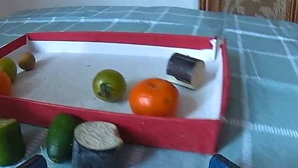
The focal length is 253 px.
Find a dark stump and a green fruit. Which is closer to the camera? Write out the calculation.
Dark stump: pixel (96, 151), depth: about 16.2 cm
Green fruit: pixel (60, 137), depth: about 18.7 cm
Compare the depths: 16.2 < 18.7
Closer: dark stump
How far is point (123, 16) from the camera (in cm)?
60.1
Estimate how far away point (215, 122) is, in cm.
17.4
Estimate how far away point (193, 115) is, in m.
0.238
